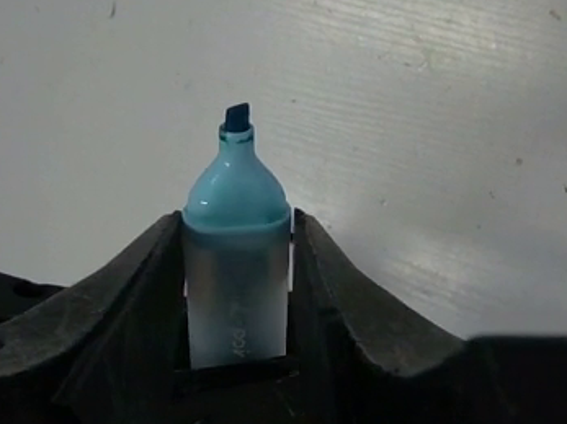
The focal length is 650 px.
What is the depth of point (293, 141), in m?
0.386
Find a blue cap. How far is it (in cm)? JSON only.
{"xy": [237, 114], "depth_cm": 13.3}
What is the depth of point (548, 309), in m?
0.327
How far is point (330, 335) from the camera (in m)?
0.089
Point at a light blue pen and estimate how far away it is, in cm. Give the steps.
Pixel: (237, 211)
Edges: (186, 236), (290, 233)
Apparent size = √((290 - 186)² + (236 - 233)²) = 104 px
Physical size ≈ 2.3 cm
Depth = focal length · physical size / apparent size = 650 · 2.3 / 104 = 14.4 cm
